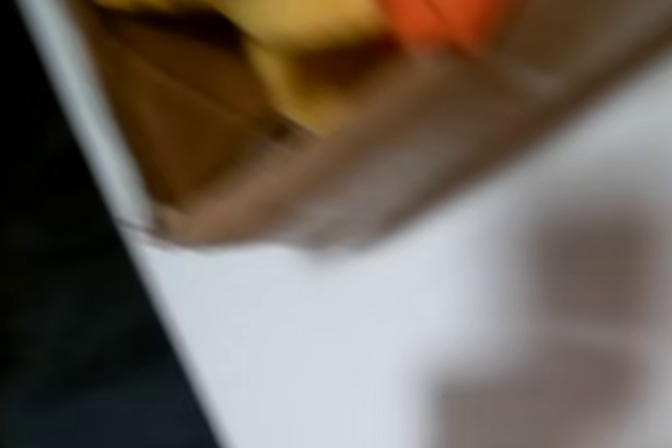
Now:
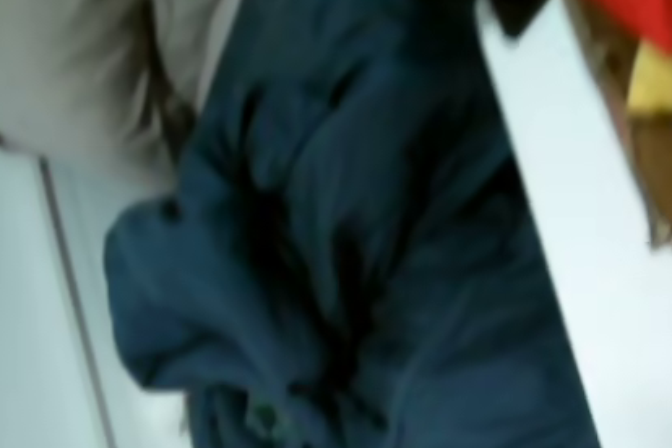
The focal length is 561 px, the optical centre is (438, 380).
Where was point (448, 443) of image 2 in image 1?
out of view
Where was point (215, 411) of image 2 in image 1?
out of view
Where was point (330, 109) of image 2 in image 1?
out of view
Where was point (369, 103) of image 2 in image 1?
out of view
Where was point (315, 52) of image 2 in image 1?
out of view
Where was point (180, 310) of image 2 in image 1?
out of view
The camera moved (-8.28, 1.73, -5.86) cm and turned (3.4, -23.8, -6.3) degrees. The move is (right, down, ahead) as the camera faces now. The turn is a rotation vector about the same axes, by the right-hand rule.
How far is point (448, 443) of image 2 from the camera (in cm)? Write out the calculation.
Match in image 1: out of view, so can't triangulate
Depth by eye ≈ 48.0 cm
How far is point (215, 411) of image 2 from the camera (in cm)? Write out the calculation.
Match in image 1: out of view, so can't triangulate
Depth by eye ≈ 81.7 cm
